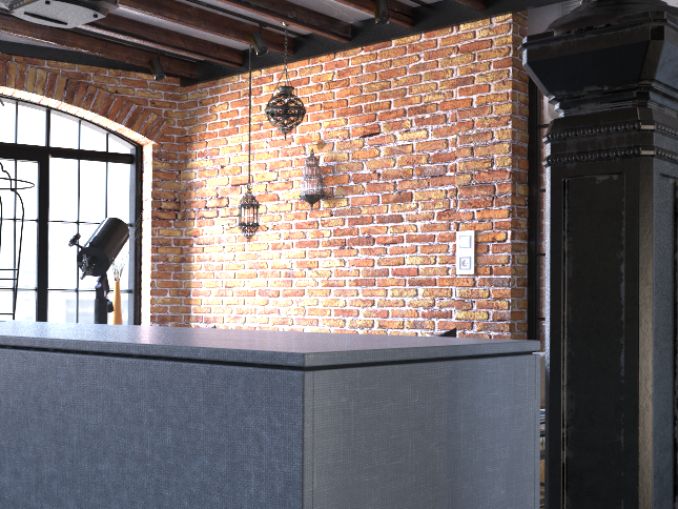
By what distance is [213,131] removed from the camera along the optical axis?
7.08 meters

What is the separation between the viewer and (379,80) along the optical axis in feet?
19.8

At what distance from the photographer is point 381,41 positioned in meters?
6.01

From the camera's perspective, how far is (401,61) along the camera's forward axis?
19.5 ft

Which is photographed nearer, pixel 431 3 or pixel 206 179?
pixel 431 3

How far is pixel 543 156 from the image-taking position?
5467 millimetres

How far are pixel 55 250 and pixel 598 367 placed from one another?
43.9 meters

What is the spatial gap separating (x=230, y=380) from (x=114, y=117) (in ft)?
19.9

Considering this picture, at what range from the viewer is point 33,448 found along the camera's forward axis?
1.58 meters

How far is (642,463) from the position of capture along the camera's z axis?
1.17 meters

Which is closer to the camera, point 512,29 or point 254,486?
point 254,486

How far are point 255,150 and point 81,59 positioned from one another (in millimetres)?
1472

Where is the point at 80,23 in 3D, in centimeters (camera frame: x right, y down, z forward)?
(-119, -106, 431)

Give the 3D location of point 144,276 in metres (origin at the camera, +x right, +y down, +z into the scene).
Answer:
(-1.52, 0.17, 7.26)

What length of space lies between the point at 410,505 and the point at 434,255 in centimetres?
441

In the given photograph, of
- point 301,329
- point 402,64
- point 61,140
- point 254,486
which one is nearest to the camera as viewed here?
point 254,486

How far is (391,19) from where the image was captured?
5.67m

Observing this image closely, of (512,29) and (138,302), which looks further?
(138,302)

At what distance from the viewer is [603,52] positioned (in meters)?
1.21

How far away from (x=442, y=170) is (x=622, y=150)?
177 inches

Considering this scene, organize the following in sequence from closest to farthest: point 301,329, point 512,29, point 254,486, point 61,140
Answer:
point 254,486 → point 512,29 → point 301,329 → point 61,140

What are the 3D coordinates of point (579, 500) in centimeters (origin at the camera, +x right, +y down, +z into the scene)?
(32, 33, 123)

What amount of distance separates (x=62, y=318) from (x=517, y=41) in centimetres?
4021
